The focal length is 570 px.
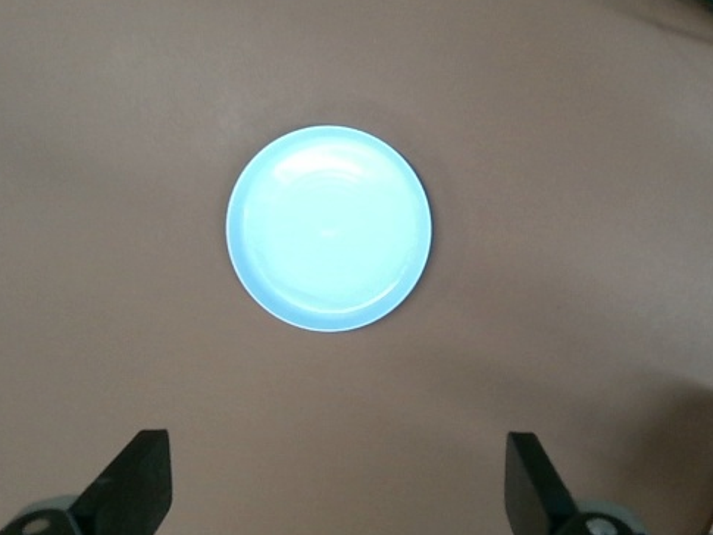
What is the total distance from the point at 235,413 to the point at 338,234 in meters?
0.20

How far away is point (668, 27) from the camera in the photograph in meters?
0.49

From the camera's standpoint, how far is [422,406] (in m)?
0.54

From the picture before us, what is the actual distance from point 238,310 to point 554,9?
400 mm

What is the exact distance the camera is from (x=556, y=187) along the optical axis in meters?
0.51

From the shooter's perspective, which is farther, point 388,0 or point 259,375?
point 259,375

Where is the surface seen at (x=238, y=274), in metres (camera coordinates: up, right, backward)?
(-0.006, -0.107, -0.525)

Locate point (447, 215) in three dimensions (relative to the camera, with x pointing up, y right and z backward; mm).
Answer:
(48, 84, -520)

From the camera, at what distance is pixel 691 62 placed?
1.597 feet

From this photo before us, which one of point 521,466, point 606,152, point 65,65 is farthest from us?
point 65,65

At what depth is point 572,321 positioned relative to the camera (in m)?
0.52

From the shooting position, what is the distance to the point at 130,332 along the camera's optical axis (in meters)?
0.56

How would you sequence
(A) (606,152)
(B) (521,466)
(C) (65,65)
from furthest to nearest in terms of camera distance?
(C) (65,65), (A) (606,152), (B) (521,466)

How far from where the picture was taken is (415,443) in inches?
21.47

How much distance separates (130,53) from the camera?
1.744ft

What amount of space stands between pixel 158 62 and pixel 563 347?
46.2cm

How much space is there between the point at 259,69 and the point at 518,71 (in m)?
0.24

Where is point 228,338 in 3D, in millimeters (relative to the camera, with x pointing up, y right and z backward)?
(-68, -122, -551)

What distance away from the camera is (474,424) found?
21.20 inches

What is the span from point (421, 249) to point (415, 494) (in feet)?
0.78

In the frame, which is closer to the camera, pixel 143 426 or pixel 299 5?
pixel 299 5

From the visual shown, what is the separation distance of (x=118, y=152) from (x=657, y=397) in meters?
0.56
